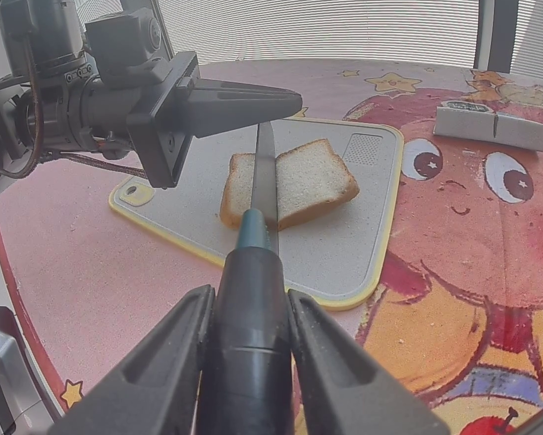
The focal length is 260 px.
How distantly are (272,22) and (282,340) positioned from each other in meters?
1.075

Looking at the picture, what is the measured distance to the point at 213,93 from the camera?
143 millimetres

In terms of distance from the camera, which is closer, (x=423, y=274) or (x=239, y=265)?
(x=239, y=265)

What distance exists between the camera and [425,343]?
12.3 centimetres

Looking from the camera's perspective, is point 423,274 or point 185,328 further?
point 423,274

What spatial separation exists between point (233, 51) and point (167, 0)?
468 millimetres

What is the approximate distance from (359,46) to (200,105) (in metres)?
0.870

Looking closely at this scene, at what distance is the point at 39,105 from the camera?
114 millimetres

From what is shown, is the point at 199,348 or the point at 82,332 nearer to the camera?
the point at 199,348

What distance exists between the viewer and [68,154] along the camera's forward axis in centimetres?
15.7

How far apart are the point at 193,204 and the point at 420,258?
177mm

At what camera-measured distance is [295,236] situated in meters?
0.179

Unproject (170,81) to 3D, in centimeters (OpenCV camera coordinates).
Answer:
(-6.0, -7.9, 13.1)

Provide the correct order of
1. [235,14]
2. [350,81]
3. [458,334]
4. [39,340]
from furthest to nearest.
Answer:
[235,14] → [350,81] → [39,340] → [458,334]

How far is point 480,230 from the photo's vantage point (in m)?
0.156

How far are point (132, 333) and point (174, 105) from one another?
0.144 metres

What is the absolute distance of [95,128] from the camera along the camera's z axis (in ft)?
0.445

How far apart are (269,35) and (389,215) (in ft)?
3.265

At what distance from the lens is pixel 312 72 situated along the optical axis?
0.403m

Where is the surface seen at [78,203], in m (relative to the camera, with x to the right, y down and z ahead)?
(-0.219, -0.007, 0.250)

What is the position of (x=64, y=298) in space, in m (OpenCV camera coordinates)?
(-0.161, 0.073, 0.169)

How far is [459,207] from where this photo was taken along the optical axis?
17.3 cm

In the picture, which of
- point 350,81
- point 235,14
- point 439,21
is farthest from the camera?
point 235,14
